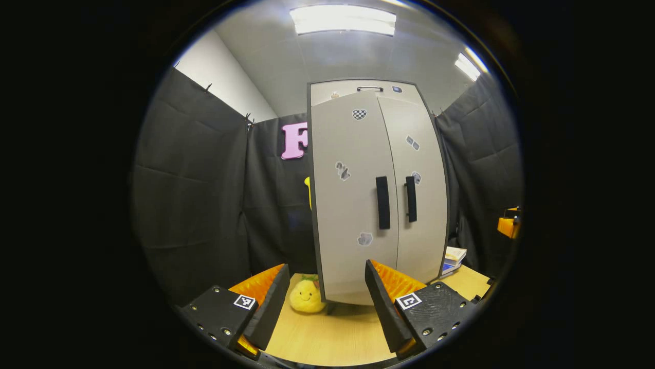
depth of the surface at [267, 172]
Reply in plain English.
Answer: In camera coordinates, the surface at [267, 172] has a depth of 1252 mm.
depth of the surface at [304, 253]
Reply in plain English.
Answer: In camera coordinates, the surface at [304, 253] has a depth of 1151 mm.
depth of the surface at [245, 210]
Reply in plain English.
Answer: In camera coordinates, the surface at [245, 210] has a depth of 1212 mm.
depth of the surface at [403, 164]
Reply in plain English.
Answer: In camera coordinates, the surface at [403, 164] has a depth of 446 mm.
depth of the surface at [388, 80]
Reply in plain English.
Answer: In camera coordinates, the surface at [388, 80] has a depth of 555 mm.
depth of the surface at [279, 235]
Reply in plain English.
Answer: In camera coordinates, the surface at [279, 235] has a depth of 1181 mm.
